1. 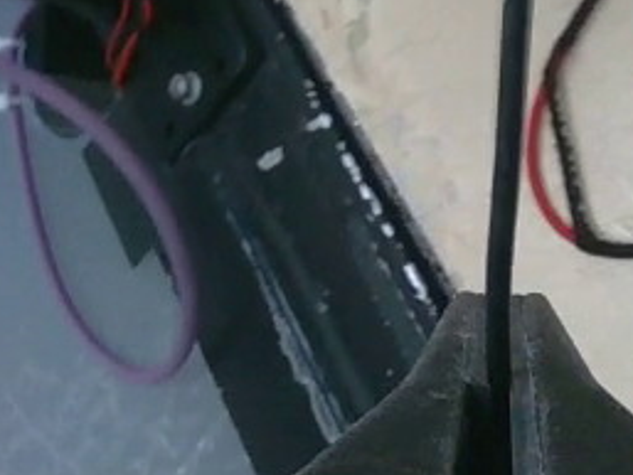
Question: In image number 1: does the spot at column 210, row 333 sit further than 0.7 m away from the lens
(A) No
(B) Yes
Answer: A

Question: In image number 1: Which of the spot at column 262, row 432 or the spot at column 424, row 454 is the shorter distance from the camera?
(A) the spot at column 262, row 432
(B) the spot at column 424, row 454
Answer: B

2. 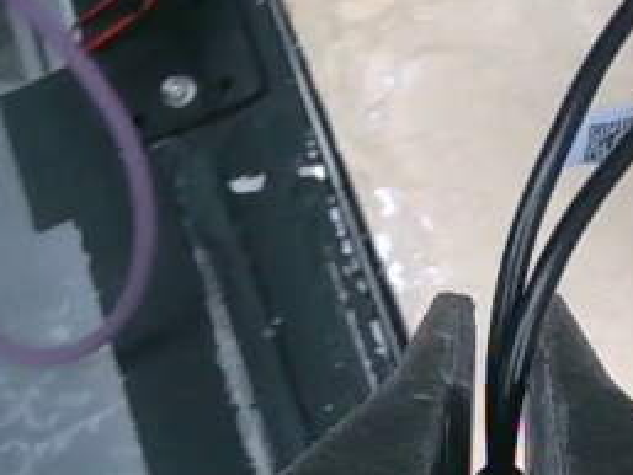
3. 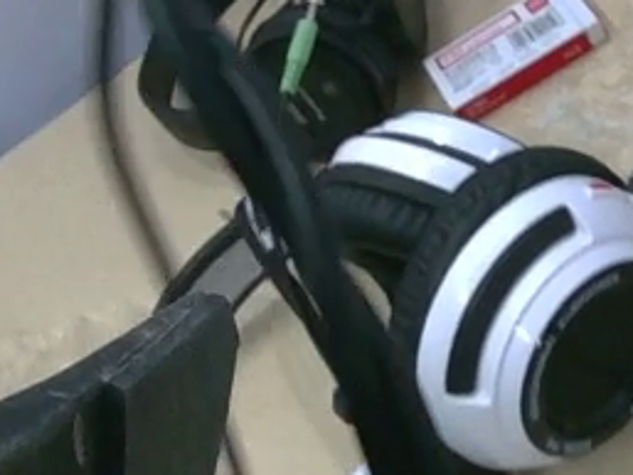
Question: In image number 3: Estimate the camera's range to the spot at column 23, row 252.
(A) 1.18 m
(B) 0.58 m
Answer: B

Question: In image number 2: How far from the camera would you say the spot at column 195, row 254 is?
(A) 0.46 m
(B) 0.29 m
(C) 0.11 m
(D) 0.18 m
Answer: A

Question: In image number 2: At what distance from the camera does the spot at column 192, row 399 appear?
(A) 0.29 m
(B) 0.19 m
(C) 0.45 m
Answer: C

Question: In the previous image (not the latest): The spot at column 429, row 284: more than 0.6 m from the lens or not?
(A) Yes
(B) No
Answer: B

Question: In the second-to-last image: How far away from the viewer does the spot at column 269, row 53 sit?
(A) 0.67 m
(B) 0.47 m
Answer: B

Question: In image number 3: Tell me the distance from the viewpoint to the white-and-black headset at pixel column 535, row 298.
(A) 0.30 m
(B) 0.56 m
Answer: A

